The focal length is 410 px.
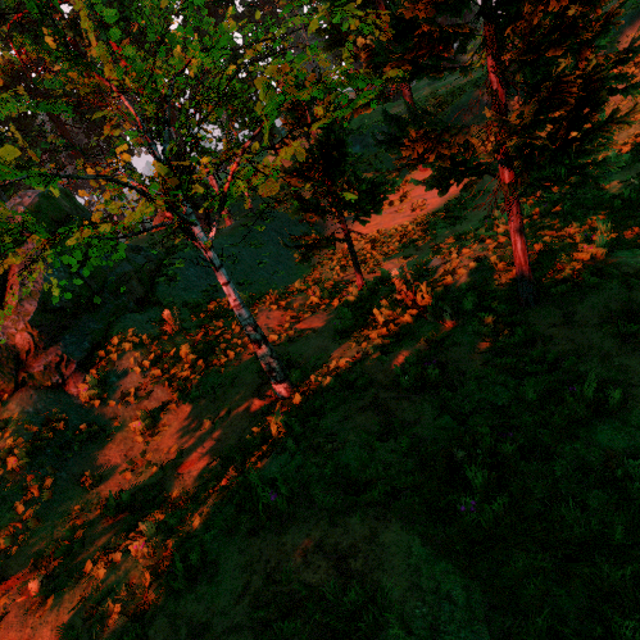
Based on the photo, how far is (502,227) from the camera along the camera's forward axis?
1213 centimetres

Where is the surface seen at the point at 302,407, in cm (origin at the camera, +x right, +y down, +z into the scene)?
(-34, 149, 704)

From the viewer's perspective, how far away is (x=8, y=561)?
625 centimetres

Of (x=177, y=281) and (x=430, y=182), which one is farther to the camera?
(x=177, y=281)

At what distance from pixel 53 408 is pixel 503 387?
9.50 m

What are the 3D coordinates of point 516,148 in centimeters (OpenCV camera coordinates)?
(219, -194, 480)

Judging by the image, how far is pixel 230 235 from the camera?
19128mm

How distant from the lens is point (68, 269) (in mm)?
11548

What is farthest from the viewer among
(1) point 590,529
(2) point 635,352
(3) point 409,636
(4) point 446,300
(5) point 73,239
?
(4) point 446,300

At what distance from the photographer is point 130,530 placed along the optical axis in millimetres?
6431

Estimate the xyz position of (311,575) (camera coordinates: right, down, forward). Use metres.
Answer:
(-0.11, 2.54, 4.10)

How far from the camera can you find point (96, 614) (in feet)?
15.4

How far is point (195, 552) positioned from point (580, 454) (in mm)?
4434

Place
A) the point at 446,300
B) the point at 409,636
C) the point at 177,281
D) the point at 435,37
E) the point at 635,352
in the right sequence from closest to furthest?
the point at 409,636, the point at 435,37, the point at 635,352, the point at 446,300, the point at 177,281

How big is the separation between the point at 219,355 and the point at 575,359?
736 cm

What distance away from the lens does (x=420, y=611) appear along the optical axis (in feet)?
11.4

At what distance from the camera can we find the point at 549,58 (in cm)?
497

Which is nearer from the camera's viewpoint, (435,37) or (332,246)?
(435,37)

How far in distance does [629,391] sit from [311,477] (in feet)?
12.8

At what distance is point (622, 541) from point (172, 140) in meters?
24.5

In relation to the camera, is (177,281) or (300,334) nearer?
(300,334)

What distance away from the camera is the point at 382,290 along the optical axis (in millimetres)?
12391

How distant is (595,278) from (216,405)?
7.23 meters
